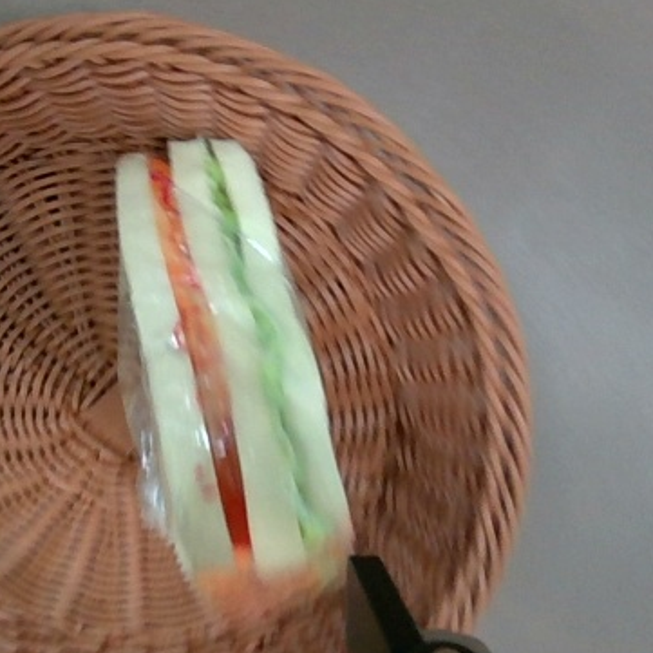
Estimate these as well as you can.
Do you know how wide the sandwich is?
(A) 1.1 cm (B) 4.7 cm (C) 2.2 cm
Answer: B
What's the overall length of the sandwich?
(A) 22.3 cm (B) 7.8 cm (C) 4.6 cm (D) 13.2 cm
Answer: D
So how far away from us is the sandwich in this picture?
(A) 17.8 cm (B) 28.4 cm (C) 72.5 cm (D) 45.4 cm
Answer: A
